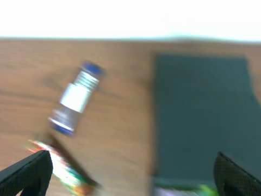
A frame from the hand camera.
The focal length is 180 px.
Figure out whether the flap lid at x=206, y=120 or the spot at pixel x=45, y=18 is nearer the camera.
flap lid at x=206, y=120
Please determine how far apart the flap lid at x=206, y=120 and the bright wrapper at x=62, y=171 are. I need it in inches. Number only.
10.4
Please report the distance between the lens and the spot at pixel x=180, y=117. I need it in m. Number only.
0.298
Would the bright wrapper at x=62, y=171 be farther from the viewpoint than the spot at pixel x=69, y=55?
no
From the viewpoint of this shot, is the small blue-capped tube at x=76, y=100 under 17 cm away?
no
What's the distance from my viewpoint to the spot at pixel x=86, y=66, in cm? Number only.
36.0
